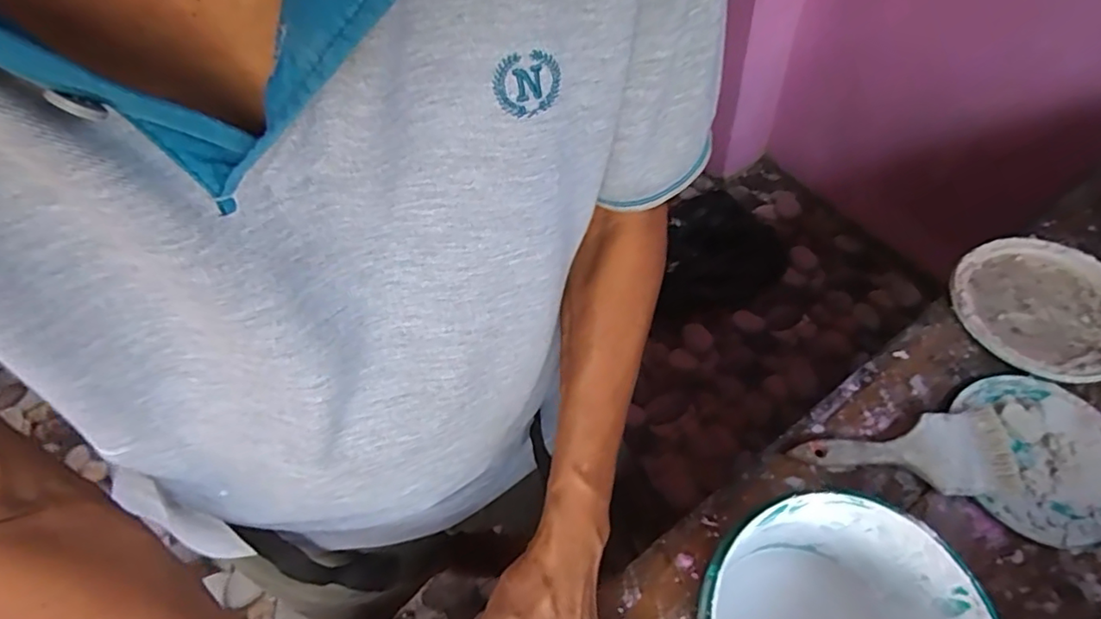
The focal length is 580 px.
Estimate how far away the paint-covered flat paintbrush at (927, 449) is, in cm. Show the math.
Edge pixels: (787, 454), (1004, 428)
Actual size parallel to the image plane ≈ 20.3 cm
Apparent size = √((1004 - 787)² + (454 - 428)²) = 219 px
Distance from the camera = focal length × actual size / apparent size = 580 × 20.3 / 219 = 53.8 cm
